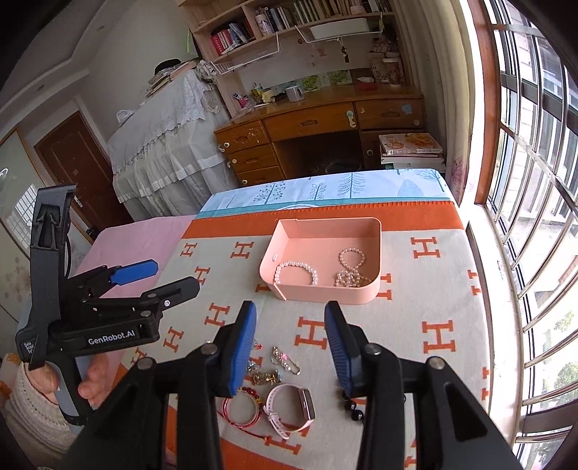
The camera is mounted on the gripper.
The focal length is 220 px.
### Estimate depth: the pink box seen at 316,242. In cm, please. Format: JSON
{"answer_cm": 39.6}

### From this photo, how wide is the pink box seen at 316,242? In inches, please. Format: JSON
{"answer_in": 7.4}

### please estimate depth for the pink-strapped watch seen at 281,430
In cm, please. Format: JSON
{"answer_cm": 20.5}

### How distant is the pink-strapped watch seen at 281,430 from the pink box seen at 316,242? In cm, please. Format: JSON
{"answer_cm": 30.8}

